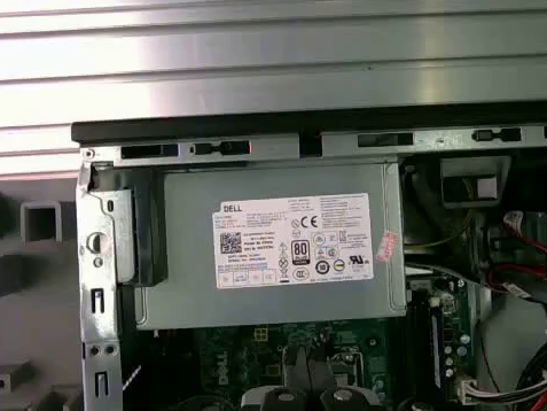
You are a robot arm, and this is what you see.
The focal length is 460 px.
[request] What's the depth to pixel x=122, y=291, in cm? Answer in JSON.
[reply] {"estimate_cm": 21.4}
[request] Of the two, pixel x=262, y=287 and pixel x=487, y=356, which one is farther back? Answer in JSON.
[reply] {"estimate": "pixel x=487, y=356"}
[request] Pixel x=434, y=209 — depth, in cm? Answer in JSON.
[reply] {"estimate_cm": 37.3}
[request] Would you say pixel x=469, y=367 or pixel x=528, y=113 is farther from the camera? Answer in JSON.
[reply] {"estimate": "pixel x=469, y=367"}
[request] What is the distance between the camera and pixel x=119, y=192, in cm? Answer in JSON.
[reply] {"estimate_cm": 21.0}
